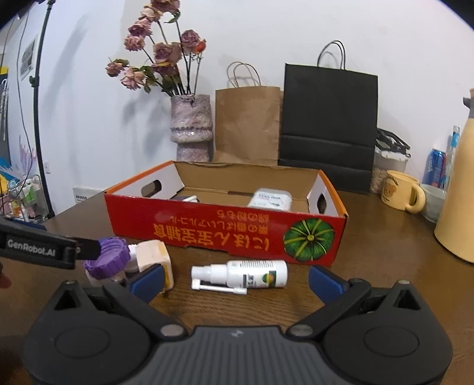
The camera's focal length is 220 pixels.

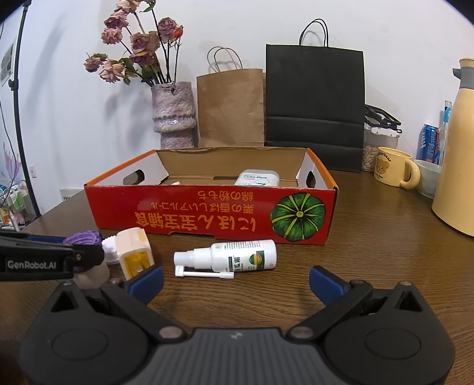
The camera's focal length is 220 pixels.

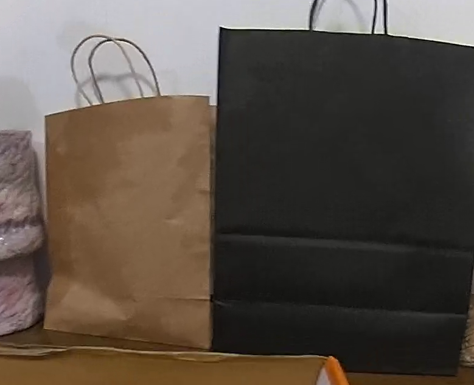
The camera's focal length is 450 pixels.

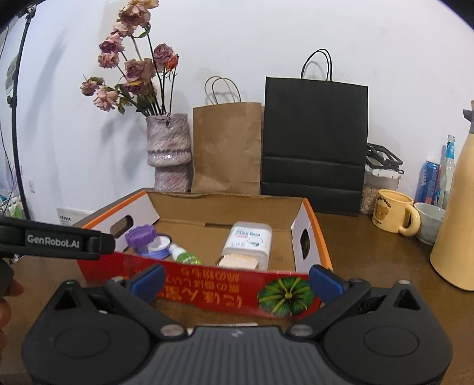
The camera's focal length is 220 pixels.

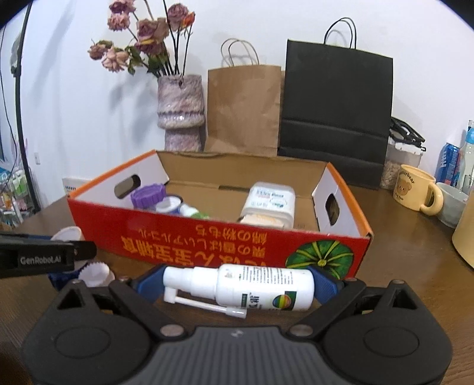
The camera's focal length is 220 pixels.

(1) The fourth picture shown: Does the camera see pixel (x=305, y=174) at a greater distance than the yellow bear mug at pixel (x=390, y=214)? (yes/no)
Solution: yes
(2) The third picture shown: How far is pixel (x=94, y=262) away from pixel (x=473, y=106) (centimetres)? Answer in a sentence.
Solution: The real-world distance between pixel (x=94, y=262) and pixel (x=473, y=106) is approximately 44.1 centimetres.
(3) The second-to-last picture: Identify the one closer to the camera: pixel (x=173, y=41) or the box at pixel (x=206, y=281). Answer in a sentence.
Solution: Looking at pixel (x=173, y=41) and the box at pixel (x=206, y=281), what sits nearer the lens is the box at pixel (x=206, y=281).
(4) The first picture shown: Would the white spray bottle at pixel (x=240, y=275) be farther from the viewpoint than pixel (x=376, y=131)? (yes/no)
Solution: no
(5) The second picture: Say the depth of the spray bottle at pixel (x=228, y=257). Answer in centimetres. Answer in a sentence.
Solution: In camera coordinates, the spray bottle at pixel (x=228, y=257) has a depth of 20.2 centimetres.
